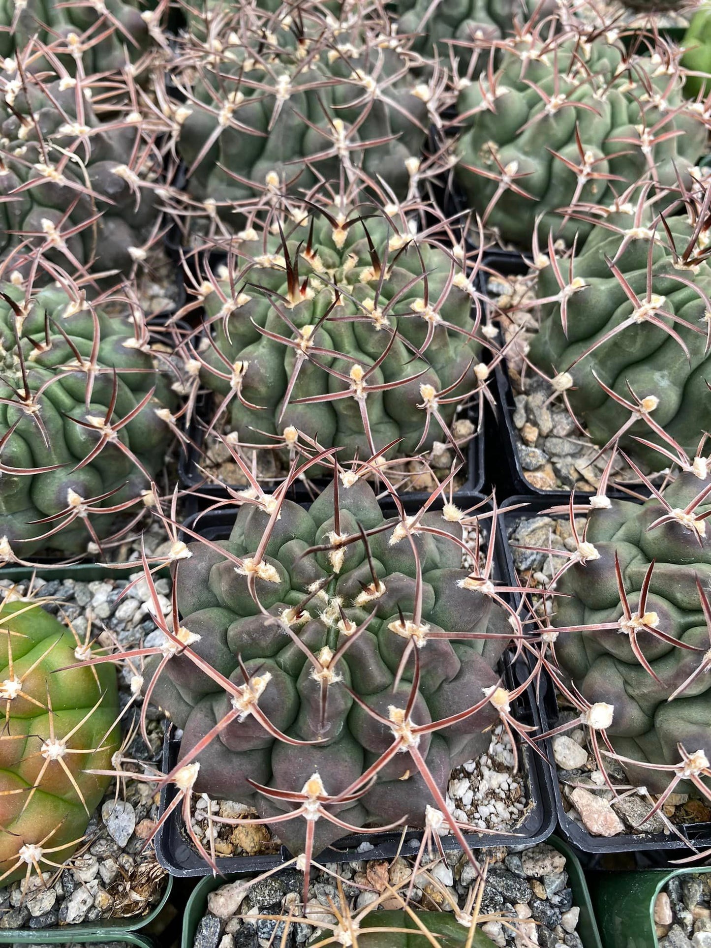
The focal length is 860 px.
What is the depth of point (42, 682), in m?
0.195
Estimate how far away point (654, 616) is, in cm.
16.7
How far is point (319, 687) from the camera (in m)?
0.154
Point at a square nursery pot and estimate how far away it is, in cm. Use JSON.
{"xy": [349, 845], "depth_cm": 18.7}
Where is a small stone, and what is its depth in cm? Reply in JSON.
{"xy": [638, 814], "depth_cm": 19.1}
